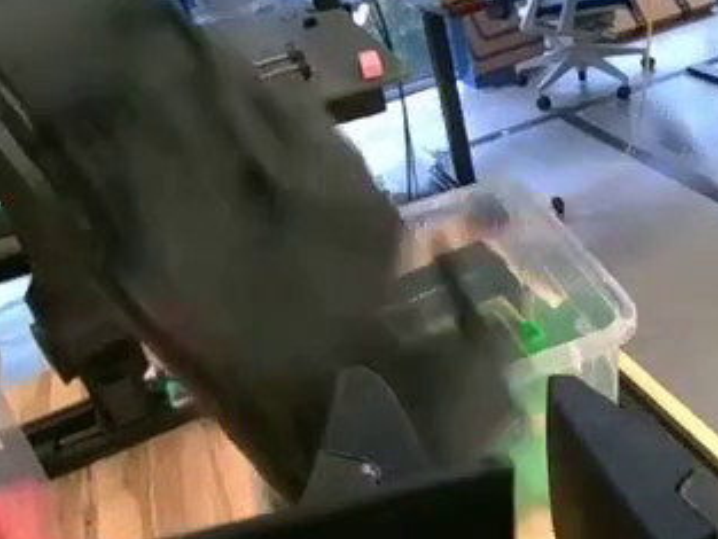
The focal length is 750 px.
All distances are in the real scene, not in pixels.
(1) Based on this photo, what's the distance between point (122,402) and point (627,150)? No need to be exact. Don't use digits.
Solution: eight feet
(2) What's the z-distance of point (659,180) from the camera? No need to be exact. Don't use digits.
Solution: eight feet
(3) Find the depth of point (411,175). No need to be exact. Don't use digits.
Solution: ten feet
(4) How far does point (563,118) lie from the point of view of this shot? No need to be exact. Don't use digits.
Solution: eleven feet
(5) Looking at this photo, what's the depth of point (122,402)? No need to be exact. Don't use digits.
Solution: two feet
